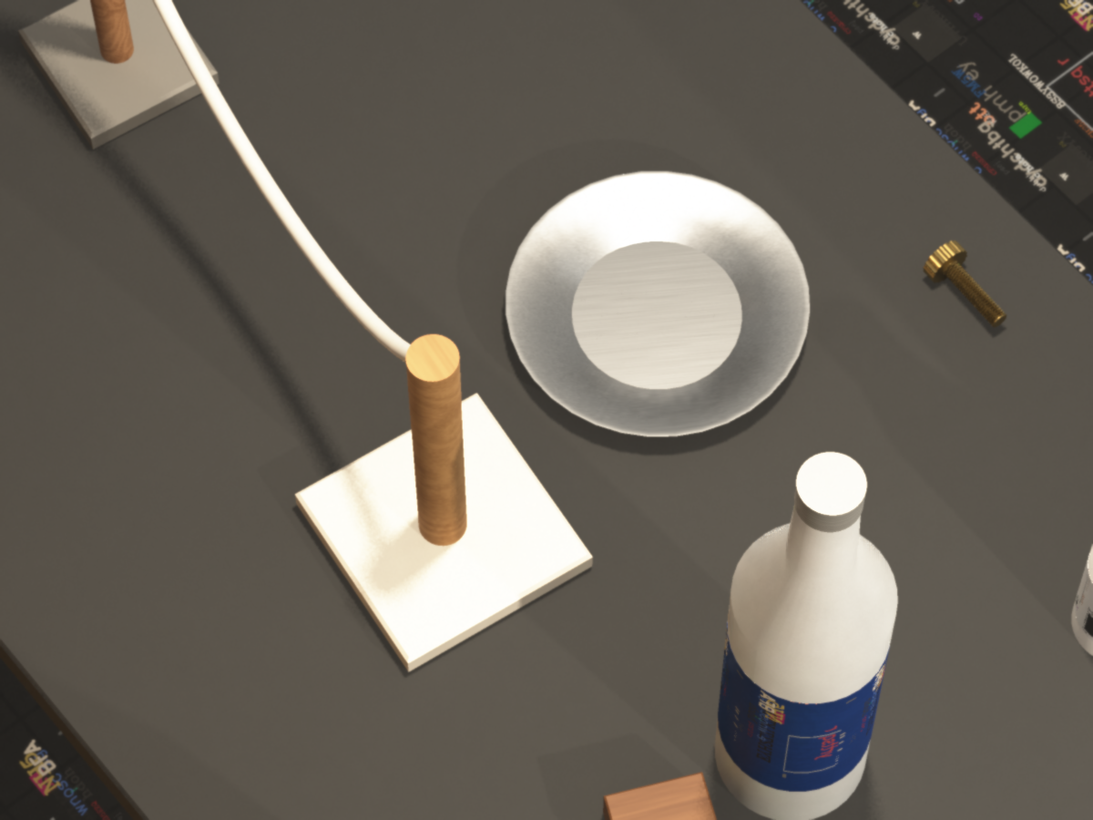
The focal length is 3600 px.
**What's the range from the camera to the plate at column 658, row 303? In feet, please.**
6.3

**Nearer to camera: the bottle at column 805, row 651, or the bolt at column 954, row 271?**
bottle

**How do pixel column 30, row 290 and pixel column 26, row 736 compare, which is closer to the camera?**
pixel column 30, row 290

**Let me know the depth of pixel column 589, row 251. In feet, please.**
6.3

